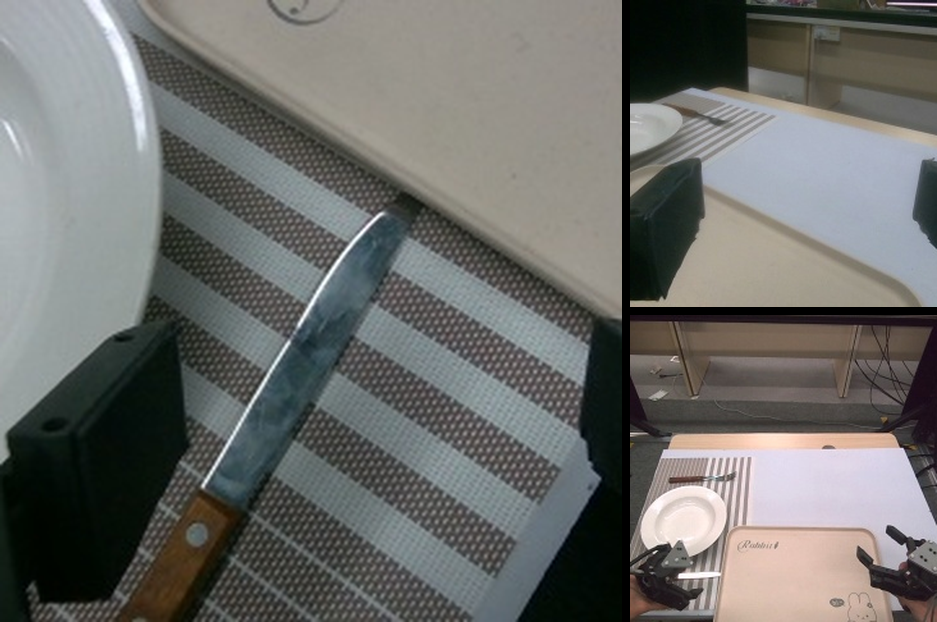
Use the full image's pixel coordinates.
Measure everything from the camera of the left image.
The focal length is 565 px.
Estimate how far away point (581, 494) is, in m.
0.15
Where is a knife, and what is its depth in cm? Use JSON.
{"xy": [302, 390], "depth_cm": 16.0}
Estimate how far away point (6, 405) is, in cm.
14.8
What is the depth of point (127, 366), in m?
0.08
